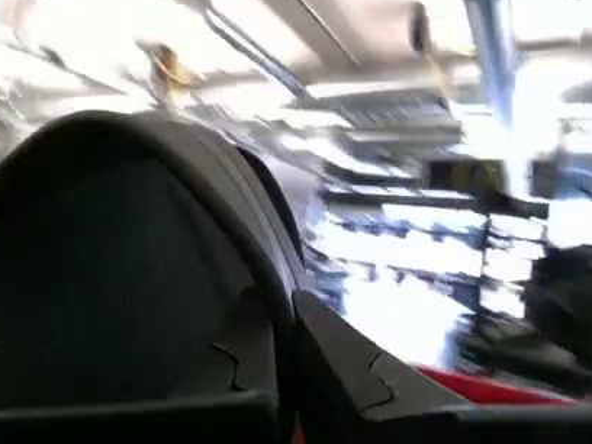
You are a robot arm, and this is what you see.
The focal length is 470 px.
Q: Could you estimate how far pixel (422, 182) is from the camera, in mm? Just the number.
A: 5008
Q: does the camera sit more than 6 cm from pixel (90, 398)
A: Yep.
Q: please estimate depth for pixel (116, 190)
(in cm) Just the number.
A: 13.8
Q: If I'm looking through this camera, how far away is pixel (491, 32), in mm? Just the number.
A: 3073
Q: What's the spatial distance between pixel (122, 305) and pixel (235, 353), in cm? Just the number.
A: 7.9
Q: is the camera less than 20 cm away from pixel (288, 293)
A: Yep.
